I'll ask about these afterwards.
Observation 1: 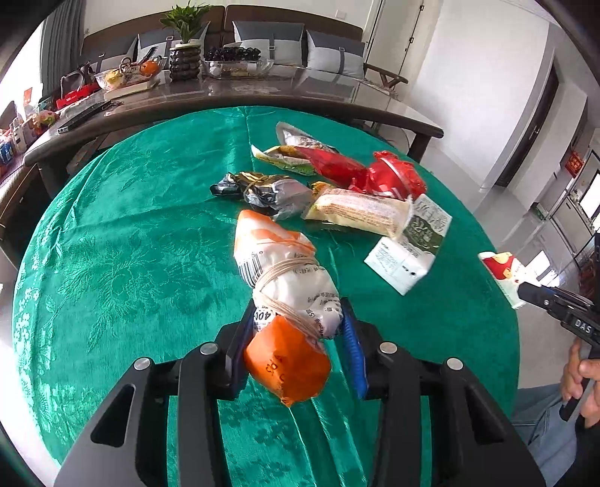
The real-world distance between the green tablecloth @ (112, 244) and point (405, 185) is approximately 27.1 cm.
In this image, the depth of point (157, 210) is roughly 19.6 cm.
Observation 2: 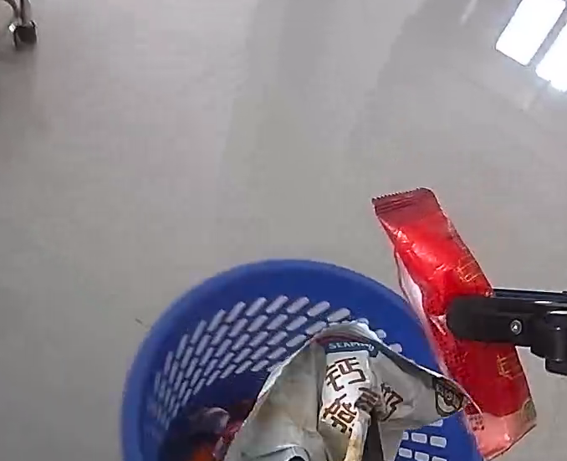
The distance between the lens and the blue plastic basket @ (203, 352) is 39.1 cm.
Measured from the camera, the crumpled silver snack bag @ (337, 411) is 10.5 cm away.
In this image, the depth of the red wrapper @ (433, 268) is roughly 21.8 cm.
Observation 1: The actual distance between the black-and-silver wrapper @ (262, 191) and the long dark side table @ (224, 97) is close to 34.6 cm.
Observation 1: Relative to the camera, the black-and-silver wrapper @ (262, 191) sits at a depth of 20.1 cm.
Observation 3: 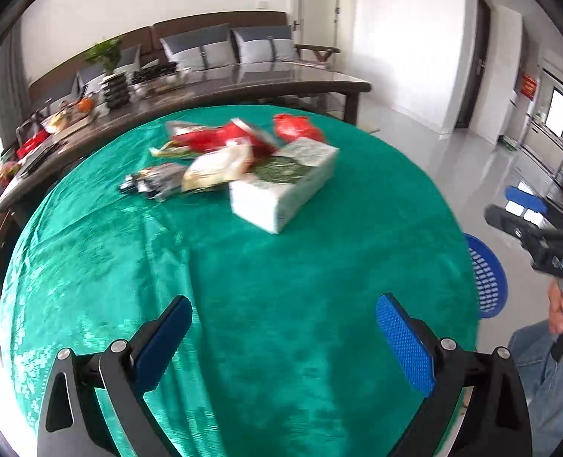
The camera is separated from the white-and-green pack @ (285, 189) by 18.4 cm.
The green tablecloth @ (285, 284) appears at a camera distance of 16.4 cm.
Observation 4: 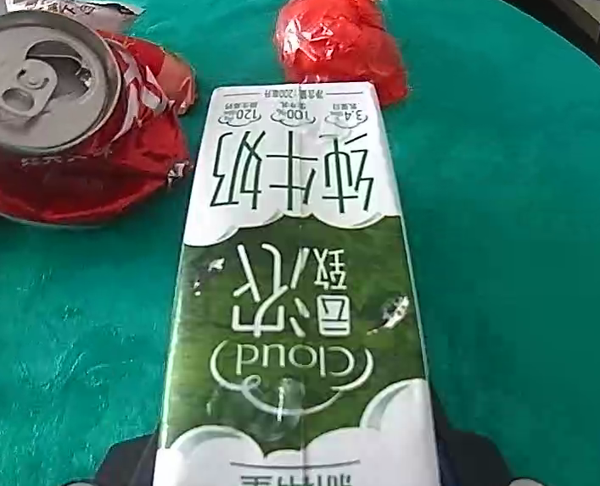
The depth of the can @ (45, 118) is 13.2 cm.
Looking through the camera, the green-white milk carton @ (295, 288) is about 9.9 cm away.
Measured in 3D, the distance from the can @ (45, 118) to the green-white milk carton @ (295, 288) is 9.0 cm.
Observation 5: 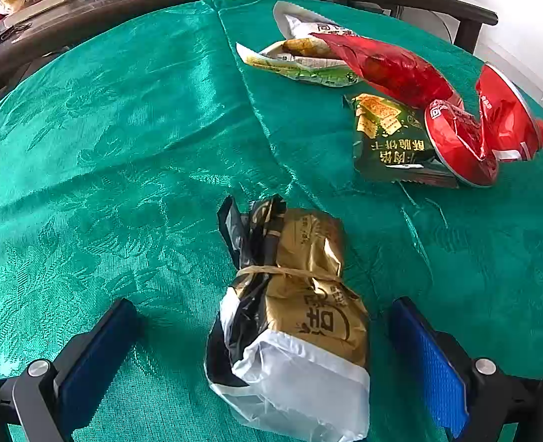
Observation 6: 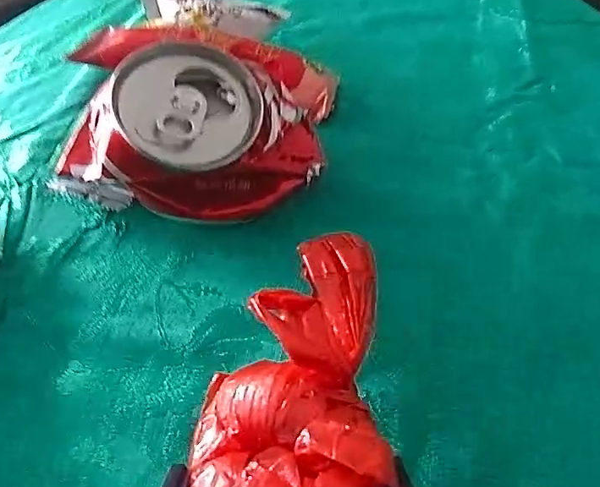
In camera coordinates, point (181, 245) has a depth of 20.5 cm.
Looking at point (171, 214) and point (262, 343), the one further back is point (171, 214).
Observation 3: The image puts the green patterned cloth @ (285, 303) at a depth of 15.3 cm.
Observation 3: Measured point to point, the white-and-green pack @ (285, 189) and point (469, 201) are 141.1 cm apart.
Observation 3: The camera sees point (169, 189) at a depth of 22.7 cm.
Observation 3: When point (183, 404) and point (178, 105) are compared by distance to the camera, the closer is point (183, 404).
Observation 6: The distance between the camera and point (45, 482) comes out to 14.8 cm.
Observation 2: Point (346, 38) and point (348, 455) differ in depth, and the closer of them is point (348, 455).
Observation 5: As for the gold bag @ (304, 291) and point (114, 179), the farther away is point (114, 179).
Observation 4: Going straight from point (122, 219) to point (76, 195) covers 1.8 cm.
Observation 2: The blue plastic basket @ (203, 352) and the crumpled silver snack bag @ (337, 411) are 30.1 cm apart.
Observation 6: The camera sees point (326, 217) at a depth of 20.2 cm.
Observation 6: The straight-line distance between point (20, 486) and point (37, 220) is 13.2 cm.
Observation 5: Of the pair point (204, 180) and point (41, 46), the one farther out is point (41, 46).
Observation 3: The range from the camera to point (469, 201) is 102.9 cm.
